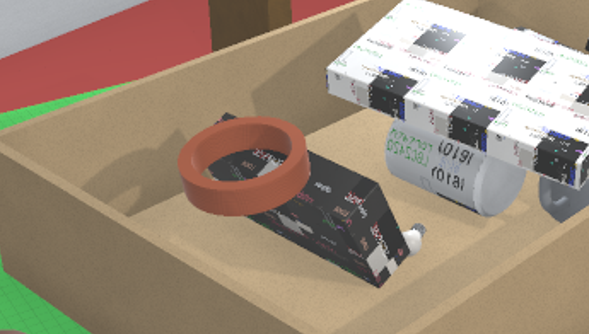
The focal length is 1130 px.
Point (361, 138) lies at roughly 111 cm from the camera.
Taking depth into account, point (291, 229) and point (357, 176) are 10 cm apart.
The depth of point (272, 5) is 289 cm.
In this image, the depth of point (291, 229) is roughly 92 cm.
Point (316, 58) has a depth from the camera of 109 cm.
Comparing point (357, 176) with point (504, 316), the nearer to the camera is point (504, 316).
